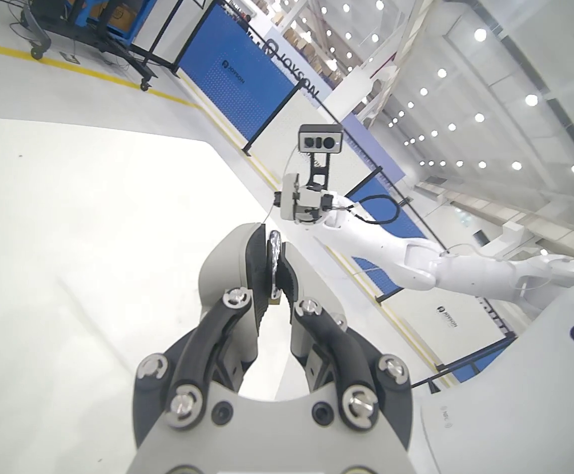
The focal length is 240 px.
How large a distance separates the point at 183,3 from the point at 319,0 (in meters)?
4.660

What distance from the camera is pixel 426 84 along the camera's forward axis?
558.3cm

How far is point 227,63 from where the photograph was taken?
3.039m

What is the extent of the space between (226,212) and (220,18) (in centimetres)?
356.6

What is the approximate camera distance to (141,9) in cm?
235.3

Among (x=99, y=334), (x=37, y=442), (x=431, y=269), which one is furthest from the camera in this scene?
(x=431, y=269)

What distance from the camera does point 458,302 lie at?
3.424 metres

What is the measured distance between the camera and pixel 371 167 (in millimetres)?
3009

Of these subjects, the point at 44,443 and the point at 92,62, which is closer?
the point at 44,443

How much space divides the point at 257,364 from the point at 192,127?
2876 mm

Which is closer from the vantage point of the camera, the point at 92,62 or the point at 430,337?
the point at 92,62

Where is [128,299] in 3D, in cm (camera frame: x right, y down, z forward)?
(-20.9, 8.1, 29.8)

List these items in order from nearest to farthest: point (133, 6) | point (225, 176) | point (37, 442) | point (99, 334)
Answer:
point (37, 442)
point (99, 334)
point (225, 176)
point (133, 6)

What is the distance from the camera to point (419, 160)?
677.2cm

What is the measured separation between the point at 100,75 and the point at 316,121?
220.7 cm

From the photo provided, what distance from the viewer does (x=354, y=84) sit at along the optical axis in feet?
17.320

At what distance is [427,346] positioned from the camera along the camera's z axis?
12.607 ft

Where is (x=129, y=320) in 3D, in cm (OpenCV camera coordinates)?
(-19.9, 10.5, 28.4)

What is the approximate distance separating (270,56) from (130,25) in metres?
1.558

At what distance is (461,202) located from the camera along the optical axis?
603.5cm

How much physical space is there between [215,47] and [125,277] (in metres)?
3.736

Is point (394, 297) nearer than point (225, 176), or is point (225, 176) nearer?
point (225, 176)

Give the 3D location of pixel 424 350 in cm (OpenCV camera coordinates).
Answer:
(232.2, 191.0, 395.0)
